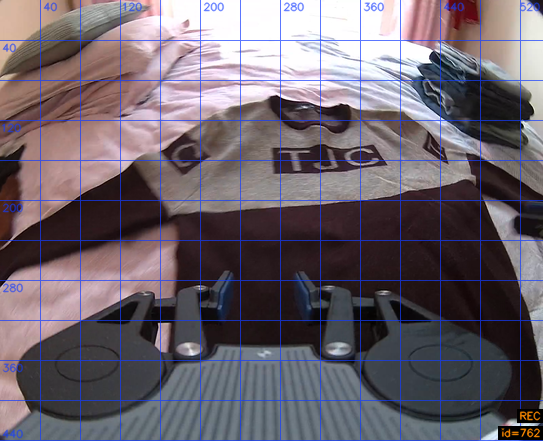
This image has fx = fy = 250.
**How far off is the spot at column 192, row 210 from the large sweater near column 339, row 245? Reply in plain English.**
The large sweater near column 339, row 245 and the spot at column 192, row 210 sit about 15.8 centimeters from each other.

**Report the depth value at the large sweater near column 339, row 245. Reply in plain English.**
The estimated depth of the large sweater near column 339, row 245 from the camera is 21.4 centimeters.

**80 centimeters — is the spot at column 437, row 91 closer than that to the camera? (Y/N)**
Y

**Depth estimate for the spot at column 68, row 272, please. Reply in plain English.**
The estimated depth of the spot at column 68, row 272 from the camera is 21.6 centimeters.

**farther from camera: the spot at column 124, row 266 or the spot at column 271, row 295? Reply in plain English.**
Between the spot at column 271, row 295 and the spot at column 124, row 266, the one that lies farther from the camera is the spot at column 124, row 266.

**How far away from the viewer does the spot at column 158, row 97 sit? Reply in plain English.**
The picture puts the spot at column 158, row 97 at a depth of 48.5 centimeters.

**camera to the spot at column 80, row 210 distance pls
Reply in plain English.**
The camera sees the spot at column 80, row 210 at a depth of 27.0 centimeters.

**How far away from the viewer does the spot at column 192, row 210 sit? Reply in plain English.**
Looking through the camera, the spot at column 192, row 210 is about 27.1 centimeters away.

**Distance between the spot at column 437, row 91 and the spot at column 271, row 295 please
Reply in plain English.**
The Euclidean distance from the spot at column 437, row 91 to the spot at column 271, row 295 measures 60.7 centimeters.

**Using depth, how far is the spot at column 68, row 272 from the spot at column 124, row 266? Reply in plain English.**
The straight-line distance between the spot at column 68, row 272 and the spot at column 124, row 266 is 7.2 centimeters.

